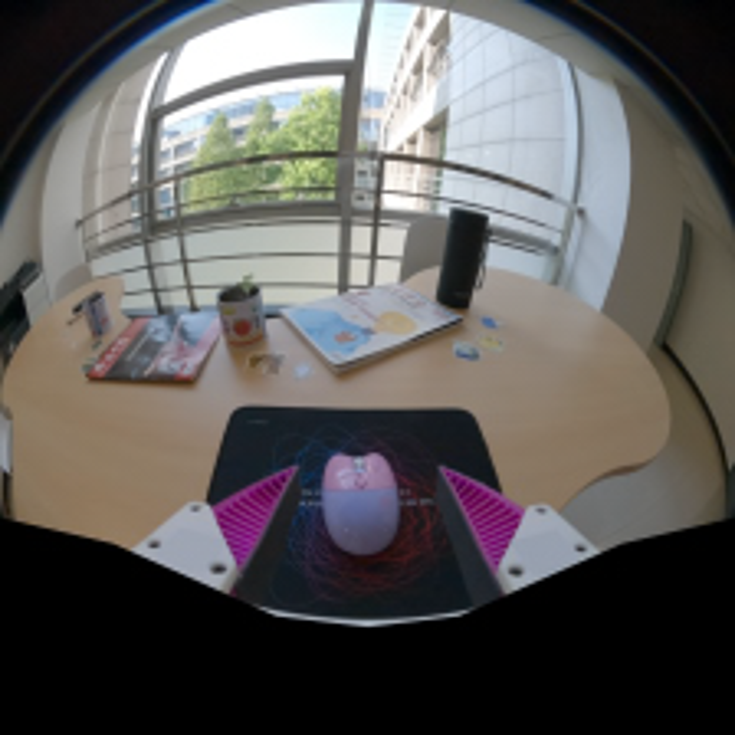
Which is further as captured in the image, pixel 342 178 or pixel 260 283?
pixel 260 283

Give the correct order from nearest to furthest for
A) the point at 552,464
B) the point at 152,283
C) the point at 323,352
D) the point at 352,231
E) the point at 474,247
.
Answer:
the point at 552,464 < the point at 323,352 < the point at 474,247 < the point at 352,231 < the point at 152,283

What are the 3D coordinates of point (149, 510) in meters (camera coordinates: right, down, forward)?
(-0.227, 0.149, 0.199)

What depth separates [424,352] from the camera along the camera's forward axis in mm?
451

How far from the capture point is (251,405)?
335mm

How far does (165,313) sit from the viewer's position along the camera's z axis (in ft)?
6.135

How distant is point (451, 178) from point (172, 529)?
1.886 meters

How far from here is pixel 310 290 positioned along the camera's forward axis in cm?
182.8

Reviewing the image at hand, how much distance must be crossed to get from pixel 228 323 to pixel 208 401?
4.98 inches

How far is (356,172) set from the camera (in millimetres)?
1366

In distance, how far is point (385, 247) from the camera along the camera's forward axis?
1.645 m

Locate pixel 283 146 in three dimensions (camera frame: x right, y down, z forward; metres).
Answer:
(-0.497, -1.302, 1.258)

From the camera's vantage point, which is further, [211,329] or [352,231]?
[352,231]

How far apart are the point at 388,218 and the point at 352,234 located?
0.240m

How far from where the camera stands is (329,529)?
206 mm

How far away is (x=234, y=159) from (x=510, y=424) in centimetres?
183.5

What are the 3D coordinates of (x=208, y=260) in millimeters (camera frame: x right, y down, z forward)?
(-1056, -699, 1594)

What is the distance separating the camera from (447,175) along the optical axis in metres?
1.399

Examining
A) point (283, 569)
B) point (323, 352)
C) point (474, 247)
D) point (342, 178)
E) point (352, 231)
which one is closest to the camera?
point (283, 569)

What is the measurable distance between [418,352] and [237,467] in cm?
31.1

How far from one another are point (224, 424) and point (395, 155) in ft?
5.215

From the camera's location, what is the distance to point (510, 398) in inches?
14.86

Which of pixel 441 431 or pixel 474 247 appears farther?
pixel 474 247
